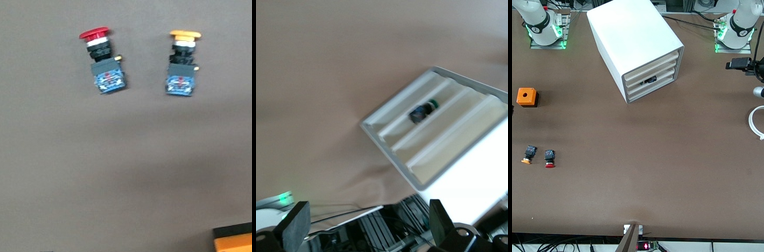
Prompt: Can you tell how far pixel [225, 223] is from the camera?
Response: That's 47.7 centimetres.

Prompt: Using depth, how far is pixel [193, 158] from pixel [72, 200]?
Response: Around 18.3 centimetres.

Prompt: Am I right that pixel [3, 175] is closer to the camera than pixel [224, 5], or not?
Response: no

